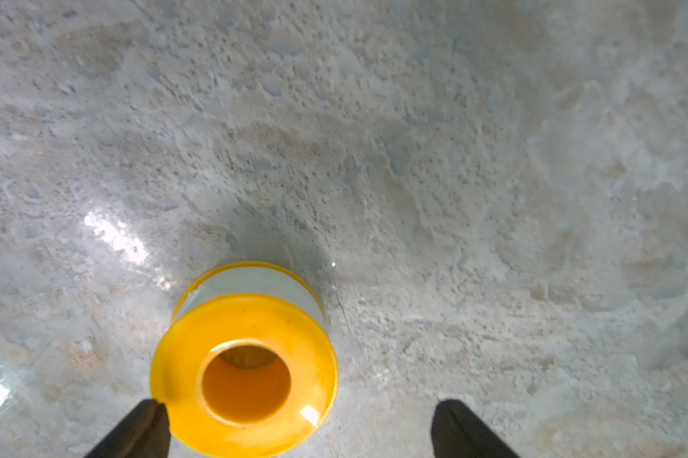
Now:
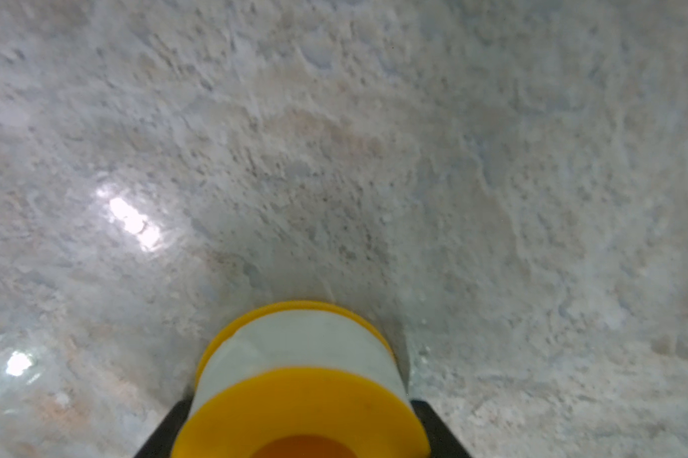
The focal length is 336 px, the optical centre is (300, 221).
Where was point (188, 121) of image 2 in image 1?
[185, 132]
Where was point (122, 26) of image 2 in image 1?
[142, 70]
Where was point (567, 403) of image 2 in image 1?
[475, 341]
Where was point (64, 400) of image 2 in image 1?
[87, 347]
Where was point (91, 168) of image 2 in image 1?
[117, 165]
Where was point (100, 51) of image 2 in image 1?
[126, 86]
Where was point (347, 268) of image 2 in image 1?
[300, 236]
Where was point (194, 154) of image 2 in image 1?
[190, 155]
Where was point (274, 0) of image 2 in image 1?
[242, 53]
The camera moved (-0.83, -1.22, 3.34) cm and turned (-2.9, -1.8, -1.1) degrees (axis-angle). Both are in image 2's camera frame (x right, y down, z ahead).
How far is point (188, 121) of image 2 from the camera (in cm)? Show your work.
In image 1: (185, 132)
Lens distortion: small
With the camera's turn undone = (185, 132) rotated by (2.9, 1.8, 1.1) degrees = (197, 112)
Disparity in x = 197 - 188 = 9 px, too small to triangulate
Estimated depth ~ 7.2 cm
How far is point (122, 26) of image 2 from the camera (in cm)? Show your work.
In image 1: (142, 70)
Lens distortion: small, but non-square pixels can throw off triangulation
Estimated depth ~ 6.6 cm
